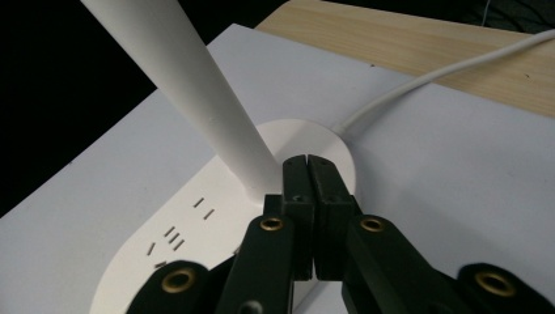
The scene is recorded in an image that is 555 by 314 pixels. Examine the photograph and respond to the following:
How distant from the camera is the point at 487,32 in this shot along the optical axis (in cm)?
24.9

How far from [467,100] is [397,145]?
0.058 m

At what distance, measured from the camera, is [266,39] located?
0.316m

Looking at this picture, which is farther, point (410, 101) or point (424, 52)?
point (424, 52)

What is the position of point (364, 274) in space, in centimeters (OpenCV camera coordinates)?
(1.9, 2.5, 6.0)

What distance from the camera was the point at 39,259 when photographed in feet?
0.801

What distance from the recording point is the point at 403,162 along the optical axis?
0.592ft

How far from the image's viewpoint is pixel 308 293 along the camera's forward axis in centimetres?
15.5

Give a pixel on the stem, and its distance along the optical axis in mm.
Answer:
(190, 84), 98 mm

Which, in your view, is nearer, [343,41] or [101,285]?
[101,285]

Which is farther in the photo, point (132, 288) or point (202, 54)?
point (132, 288)

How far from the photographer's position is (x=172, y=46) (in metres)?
0.088

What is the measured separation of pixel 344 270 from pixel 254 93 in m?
0.219

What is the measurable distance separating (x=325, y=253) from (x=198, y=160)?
18.8 centimetres

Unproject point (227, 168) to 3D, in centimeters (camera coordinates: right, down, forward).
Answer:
(-3.3, 0.7, 18.7)

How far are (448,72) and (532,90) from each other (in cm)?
5.8

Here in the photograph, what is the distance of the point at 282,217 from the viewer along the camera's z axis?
2.79 inches

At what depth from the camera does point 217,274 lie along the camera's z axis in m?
0.061
